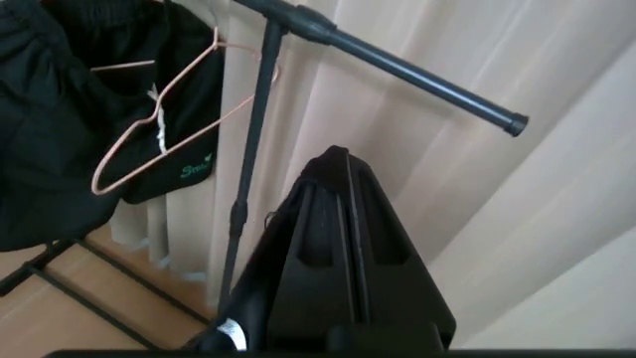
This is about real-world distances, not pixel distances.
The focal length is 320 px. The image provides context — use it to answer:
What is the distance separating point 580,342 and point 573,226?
29.7cm

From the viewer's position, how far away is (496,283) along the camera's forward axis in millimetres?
697

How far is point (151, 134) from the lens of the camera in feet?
2.219

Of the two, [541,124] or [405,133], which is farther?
[405,133]

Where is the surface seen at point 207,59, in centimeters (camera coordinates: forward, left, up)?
(67.6, 22.7, 25.3)

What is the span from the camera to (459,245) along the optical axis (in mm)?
686

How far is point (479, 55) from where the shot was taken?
0.471 metres

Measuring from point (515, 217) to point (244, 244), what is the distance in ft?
2.718

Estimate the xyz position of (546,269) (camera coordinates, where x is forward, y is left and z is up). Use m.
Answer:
(0.623, -0.449, -0.176)

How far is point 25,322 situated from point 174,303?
18.54 inches

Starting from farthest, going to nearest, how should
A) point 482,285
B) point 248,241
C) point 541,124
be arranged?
point 248,241 > point 482,285 > point 541,124

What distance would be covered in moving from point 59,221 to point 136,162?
20.7 centimetres

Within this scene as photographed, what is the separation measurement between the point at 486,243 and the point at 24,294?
151.4 cm

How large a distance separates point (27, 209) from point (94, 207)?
0.113 m

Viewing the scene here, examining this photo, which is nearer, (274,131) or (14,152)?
(14,152)

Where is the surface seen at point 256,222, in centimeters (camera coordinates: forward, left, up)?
(104.4, 18.8, -13.8)

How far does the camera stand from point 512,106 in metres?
0.521

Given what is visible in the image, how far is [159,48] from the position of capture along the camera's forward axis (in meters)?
0.601

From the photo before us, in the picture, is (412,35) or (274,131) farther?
(274,131)

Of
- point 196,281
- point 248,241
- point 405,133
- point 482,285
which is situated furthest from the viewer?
point 196,281

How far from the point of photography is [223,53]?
0.699 meters

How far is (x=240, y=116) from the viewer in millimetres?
752

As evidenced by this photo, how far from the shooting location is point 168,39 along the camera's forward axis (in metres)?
0.599
